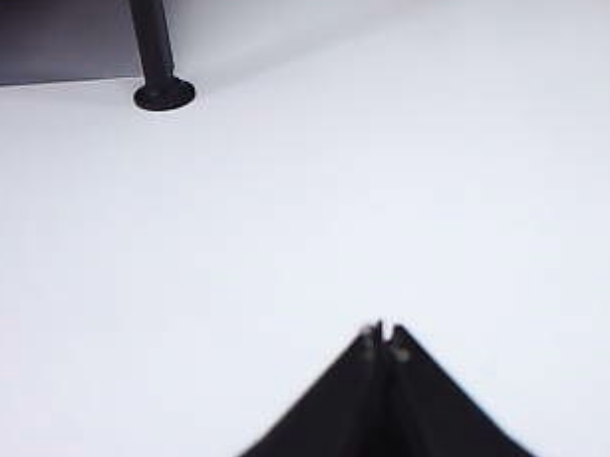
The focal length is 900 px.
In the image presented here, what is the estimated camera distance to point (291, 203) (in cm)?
35.4

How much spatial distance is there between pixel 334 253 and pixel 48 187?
128mm

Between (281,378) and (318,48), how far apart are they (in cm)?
23.6

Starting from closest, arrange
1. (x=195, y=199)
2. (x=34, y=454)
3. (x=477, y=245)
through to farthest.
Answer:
1. (x=34, y=454)
2. (x=477, y=245)
3. (x=195, y=199)

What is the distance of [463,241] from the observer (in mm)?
325

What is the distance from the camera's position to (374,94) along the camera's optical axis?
42.2 cm

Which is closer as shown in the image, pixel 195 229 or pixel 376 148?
pixel 195 229

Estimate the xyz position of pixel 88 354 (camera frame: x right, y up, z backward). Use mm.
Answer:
(-68, -39, -295)

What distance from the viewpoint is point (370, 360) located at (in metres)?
0.116

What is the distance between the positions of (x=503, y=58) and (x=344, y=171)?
0.128 m

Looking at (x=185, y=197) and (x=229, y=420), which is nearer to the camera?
(x=229, y=420)

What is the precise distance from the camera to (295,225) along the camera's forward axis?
342mm

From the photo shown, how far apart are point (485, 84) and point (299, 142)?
9.9 cm

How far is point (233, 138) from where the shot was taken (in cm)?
39.9

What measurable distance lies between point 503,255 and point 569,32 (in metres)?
0.198

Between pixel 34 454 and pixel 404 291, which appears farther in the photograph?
pixel 404 291

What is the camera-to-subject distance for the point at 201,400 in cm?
27.5

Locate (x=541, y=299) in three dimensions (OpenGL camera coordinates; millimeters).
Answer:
(79, -24, -296)

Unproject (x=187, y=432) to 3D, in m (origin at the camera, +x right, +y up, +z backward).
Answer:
(-0.033, -0.058, -0.265)

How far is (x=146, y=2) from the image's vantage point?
39.3 cm

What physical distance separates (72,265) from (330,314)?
9.8cm

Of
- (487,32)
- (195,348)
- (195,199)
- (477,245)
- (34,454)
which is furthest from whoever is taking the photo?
(487,32)

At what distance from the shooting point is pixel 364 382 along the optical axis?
10.9 centimetres
